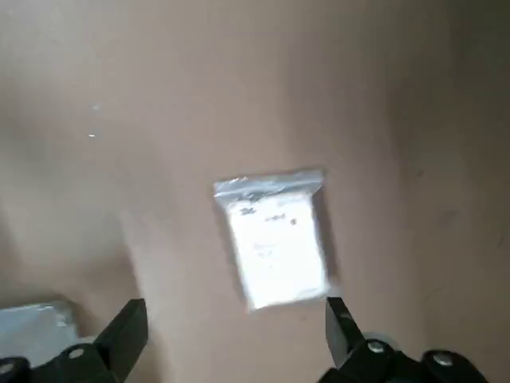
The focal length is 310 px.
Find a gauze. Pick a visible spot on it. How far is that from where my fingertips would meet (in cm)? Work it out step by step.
Where the fingertips would meet: pixel (239, 301), depth ≈ 15.6 cm
Gauze: pixel (278, 236), depth ≈ 27.7 cm
Ahead = object depth − fingertip depth = 27.7 − 15.6 = 12.1 cm
Right of the fingertips ≈ 2.9 cm
Down from the fingertips ≈ -1.6 cm
Straight-line distance = √(ahead² + right² + down²) = √(12.1² + 2.9² + (-1.6)²) = 12.5 cm
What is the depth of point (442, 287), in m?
0.290
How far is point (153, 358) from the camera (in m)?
0.308
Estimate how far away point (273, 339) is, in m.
0.302
